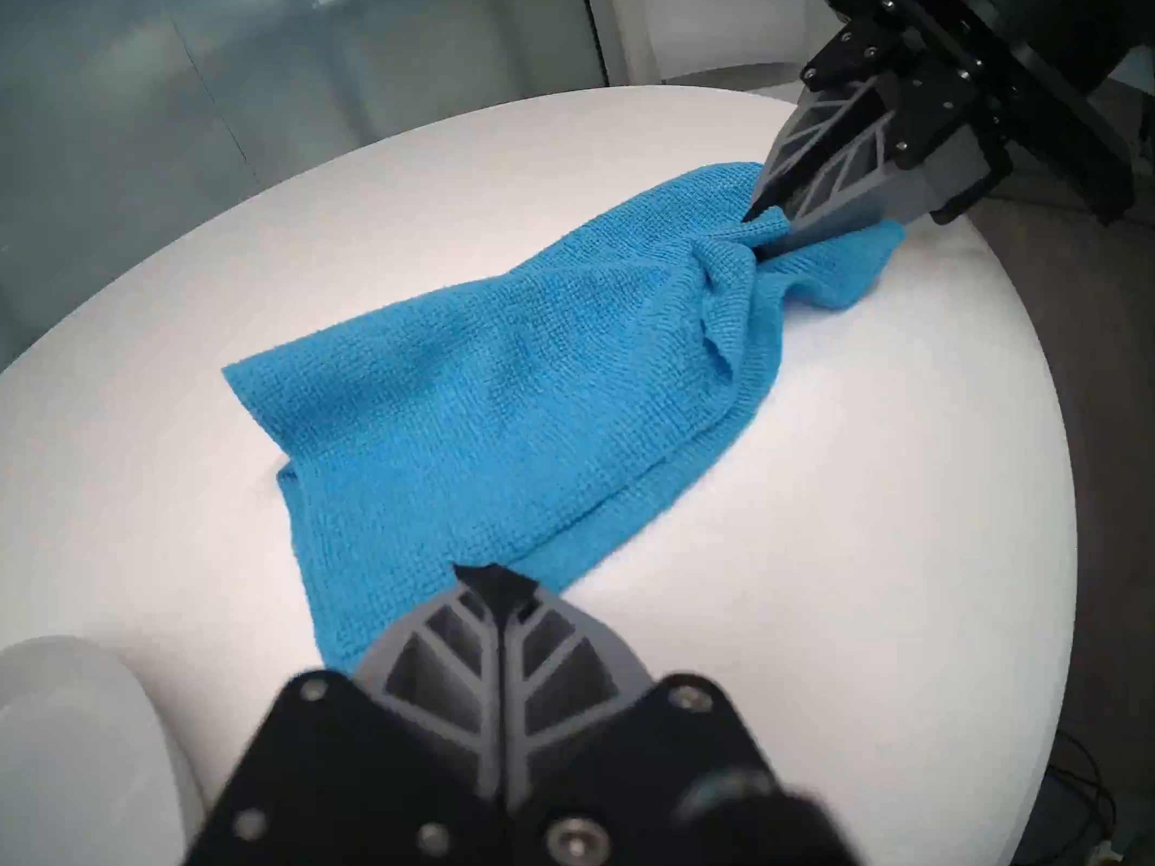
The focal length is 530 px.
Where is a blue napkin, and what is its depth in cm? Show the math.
Position in the image: (514, 419)
Endpoints: (290, 521), (877, 274)
Size in the image = √((877 - 290)² + (521 - 274)²) = 637 px
Actual size ≈ 20.6 cm
Depth = focal length · actual size / size in the image = 530 · 20.6 / 637 = 17.1 cm
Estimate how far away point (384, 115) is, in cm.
104.8
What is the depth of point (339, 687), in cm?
7.3
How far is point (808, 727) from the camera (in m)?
0.086
